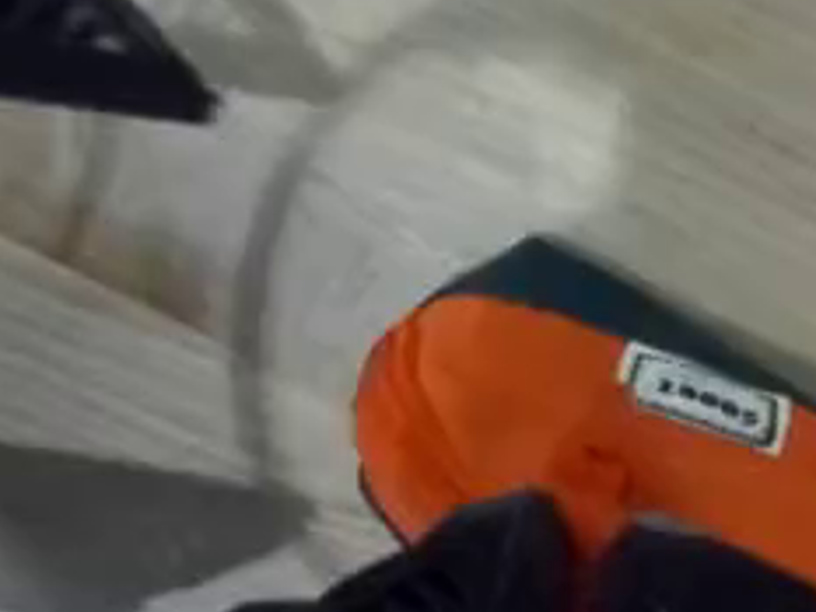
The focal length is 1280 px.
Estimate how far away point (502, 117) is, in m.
0.295
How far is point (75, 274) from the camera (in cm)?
30.7
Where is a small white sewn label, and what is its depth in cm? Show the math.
Pixel: (681, 389)
Edge pixels: (622, 368), (786, 429)
Size in pixels = sqrt((786 - 622)**2 + (429 - 368)**2) = 175 px
Actual size ~ 3.6 cm
Distance = focal length * actual size / size in pixels = 1280 * 3.6 / 175 = 26.3 cm
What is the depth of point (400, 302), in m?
0.306
